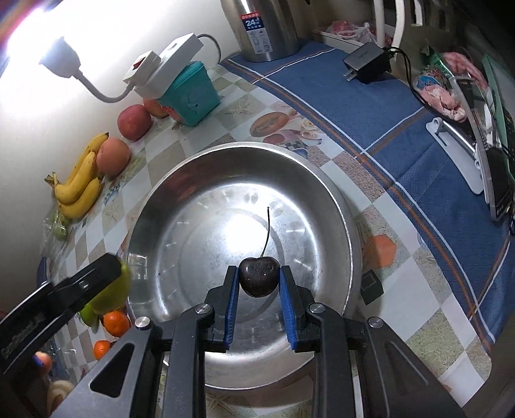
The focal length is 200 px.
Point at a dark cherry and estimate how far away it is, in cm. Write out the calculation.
Location: (258, 275)
Opposite edges: (259, 257), (259, 297)
Size in the image = 297 - 257 = 40 px
Real size ≈ 2.5 cm
Depth = focal length * real size / size in the image = 200 * 2.5 / 40 = 12.5 cm
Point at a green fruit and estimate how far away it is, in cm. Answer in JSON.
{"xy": [111, 298], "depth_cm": 11.1}
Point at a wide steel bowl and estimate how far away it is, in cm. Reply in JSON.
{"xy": [202, 219], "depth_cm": 20.8}
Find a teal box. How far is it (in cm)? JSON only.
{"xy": [190, 97], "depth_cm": 23.0}
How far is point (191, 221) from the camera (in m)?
0.212
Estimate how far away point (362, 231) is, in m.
0.154
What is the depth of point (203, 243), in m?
0.199
